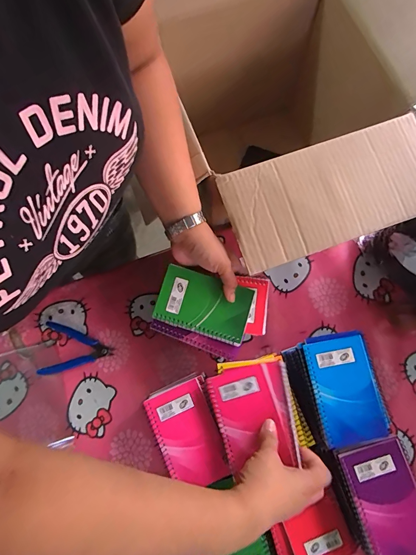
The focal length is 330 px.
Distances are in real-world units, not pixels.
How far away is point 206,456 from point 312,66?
706mm

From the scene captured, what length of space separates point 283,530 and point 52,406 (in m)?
0.382

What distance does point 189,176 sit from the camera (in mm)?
427

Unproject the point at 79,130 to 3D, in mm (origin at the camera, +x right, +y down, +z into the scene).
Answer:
(-96, -109, 243)

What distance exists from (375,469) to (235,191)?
1.331 ft

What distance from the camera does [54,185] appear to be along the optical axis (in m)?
0.247

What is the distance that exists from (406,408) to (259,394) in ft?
0.825

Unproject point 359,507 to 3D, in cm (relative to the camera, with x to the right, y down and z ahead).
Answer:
(19.1, 29.0, 41.0)

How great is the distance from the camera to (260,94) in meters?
0.700

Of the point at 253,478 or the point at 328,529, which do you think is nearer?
the point at 253,478

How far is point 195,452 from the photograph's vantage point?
44.0 centimetres

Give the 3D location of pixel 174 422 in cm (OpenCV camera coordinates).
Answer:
(-4.6, 20.1, 45.4)

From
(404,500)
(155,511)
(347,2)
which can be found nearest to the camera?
(155,511)

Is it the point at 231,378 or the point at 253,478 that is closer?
the point at 253,478

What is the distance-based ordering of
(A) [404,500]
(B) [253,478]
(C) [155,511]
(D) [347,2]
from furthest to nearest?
1. (D) [347,2]
2. (A) [404,500]
3. (B) [253,478]
4. (C) [155,511]

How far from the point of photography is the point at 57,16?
194 mm

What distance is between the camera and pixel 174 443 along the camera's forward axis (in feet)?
1.459

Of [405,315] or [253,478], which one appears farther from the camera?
[405,315]

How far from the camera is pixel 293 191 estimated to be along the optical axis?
17.27 inches

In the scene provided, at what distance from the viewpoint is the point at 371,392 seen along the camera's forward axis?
0.435m

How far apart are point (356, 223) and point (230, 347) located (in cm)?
24.0

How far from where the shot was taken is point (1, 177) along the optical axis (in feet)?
0.702

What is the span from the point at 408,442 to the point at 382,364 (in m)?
0.116
